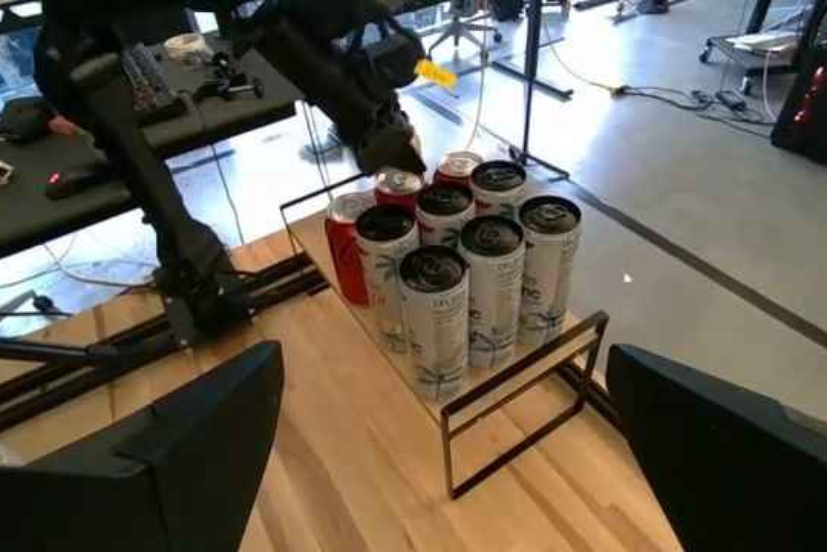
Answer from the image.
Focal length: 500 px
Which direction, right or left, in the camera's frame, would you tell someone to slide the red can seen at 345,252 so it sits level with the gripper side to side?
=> Right.
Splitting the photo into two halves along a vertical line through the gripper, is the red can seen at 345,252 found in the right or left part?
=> Left.
